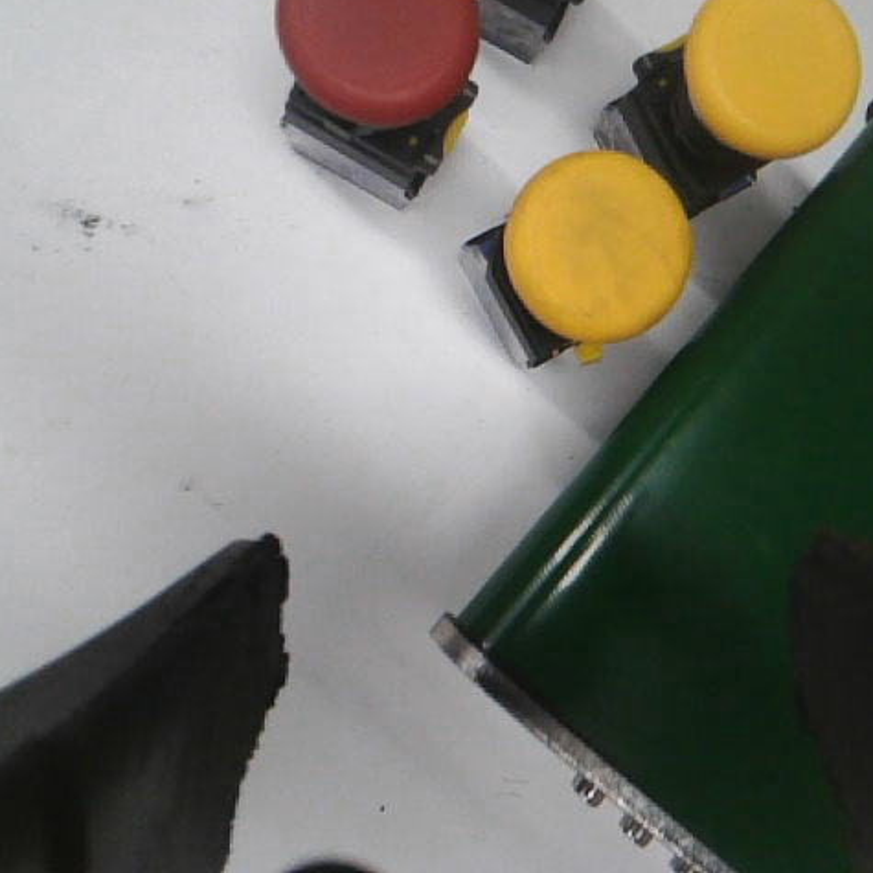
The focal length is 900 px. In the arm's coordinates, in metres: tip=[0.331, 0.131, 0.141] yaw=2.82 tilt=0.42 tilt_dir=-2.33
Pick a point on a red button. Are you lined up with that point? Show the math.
Red button: pixel (383, 56)
Going straight down, the gripper lands at: (439, 522)
Offset right in the picture ~ -0.021 m
Offset up in the picture ~ 0.097 m
Picture right, in the arm's axes = (cos(yaw), sin(yaw)) = (cos(2.82), sin(2.82)) = (-0.949, 0.316)
Picture up, in the arm's axes = (-sin(yaw), cos(yaw)) = (-0.316, -0.949)
Move = offset right * picture right + offset up * picture up = -0.021 * (-0.949, 0.316) + 0.097 * (-0.316, -0.949) = (-0.011, -0.099) m
New position = tip + move = (0.331, 0.131) + (-0.011, -0.099) = (0.320, 0.032) m
Distance to move = sqrt((-0.011)**2 + (-0.099)**2) = 0.100 m
Lined up (within 0.02 m)? 0.100 >= 0.02, so no
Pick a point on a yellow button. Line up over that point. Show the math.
Yellow button: pixel (774, 65)
Going straight down, the gripper lands at: (439, 522)
Offset right in the picture ~ 0.058 m
Offset up in the picture ~ 0.104 m
Picture right, in the arm's axes = (cos(yaw), sin(yaw)) = (cos(2.82), sin(2.82)) = (-0.949, 0.316)
Picture up, in the arm's axes = (-sin(yaw), cos(yaw)) = (-0.316, -0.949)
Move = offset right * picture right + offset up * picture up = 0.058 * (-0.949, 0.316) + 0.104 * (-0.316, -0.949) = (-0.088, -0.080) m
New position = tip + move = (0.331, 0.131) + (-0.088, -0.080) = (0.243, 0.051) m
Distance to move = sqrt((-0.088)**2 + (-0.080)**2) = 0.119 m
Lined up before moving (within 0.02 m)? 0.119 >= 0.02, so no
